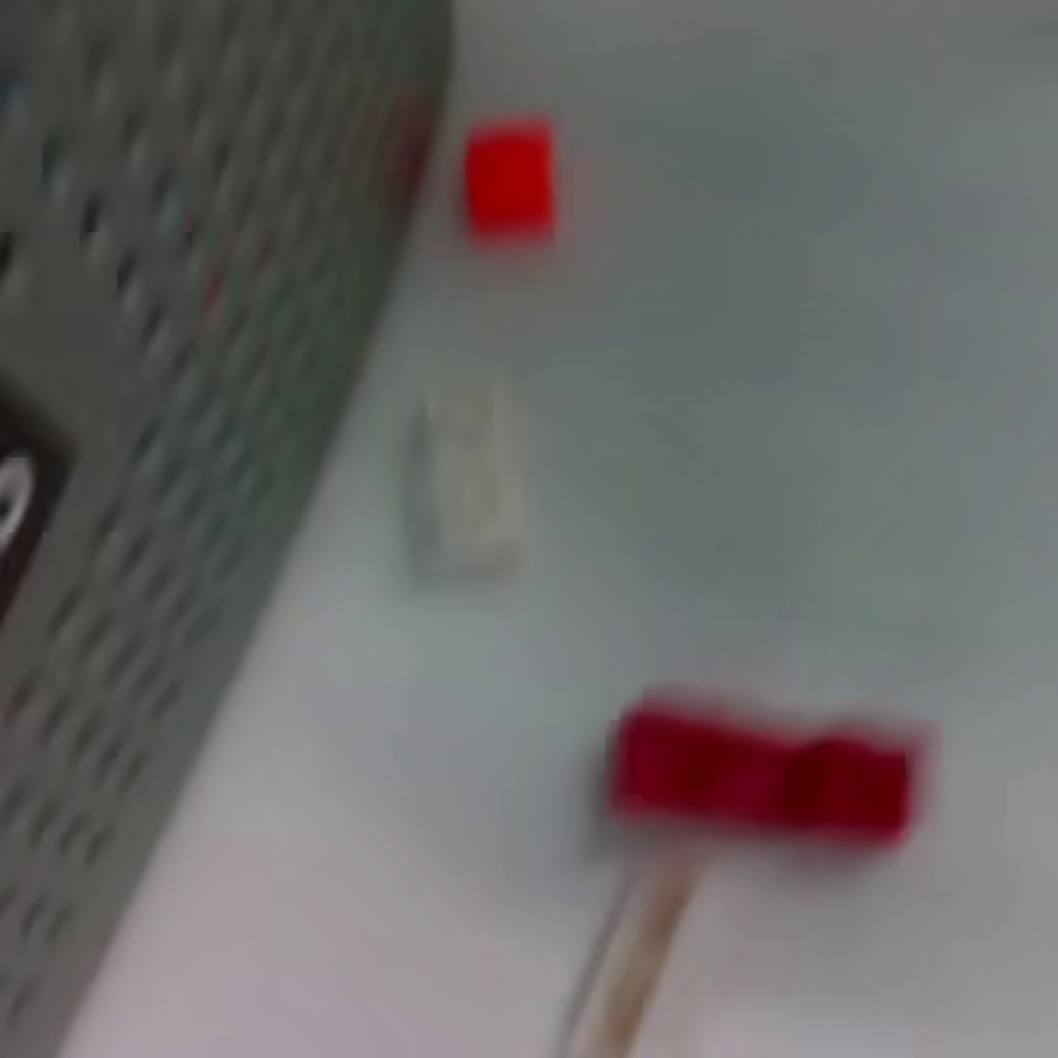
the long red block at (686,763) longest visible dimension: 5.3cm
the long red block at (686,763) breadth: 1.9cm
